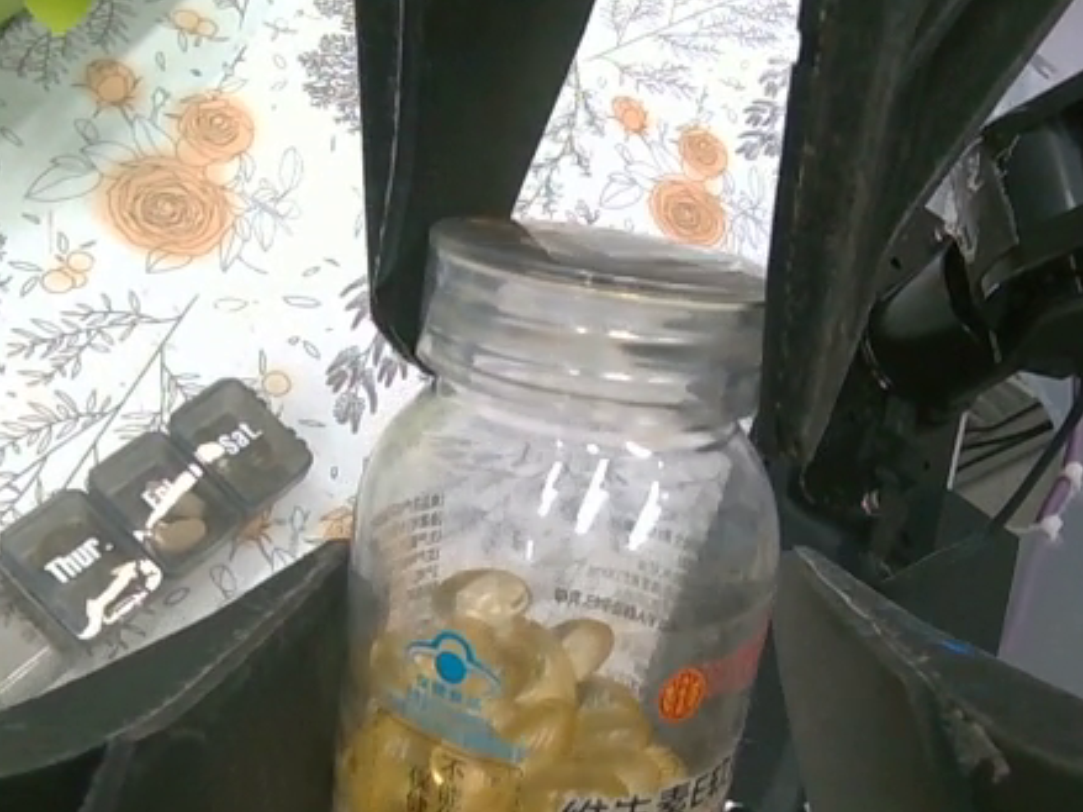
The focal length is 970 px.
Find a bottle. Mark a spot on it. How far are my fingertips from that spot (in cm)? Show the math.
Where the fingertips would meet: pixel (571, 568), depth ≈ 14.9 cm
Bottle: pixel (568, 546), depth ≈ 9.3 cm
Forward = object depth − fingertip depth = 9.3 − 14.9 = -5.6 cm
Right of the fingertips ≈ 0.0 cm
Down from the fingertips ≈ -0.9 cm
Distance = √(forward² + right² + down²) = √((-5.6)² + 0.0² + (-0.9)²) = 5.7 cm
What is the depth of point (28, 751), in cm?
7.1
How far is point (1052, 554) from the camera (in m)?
0.45
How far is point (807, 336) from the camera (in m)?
0.09
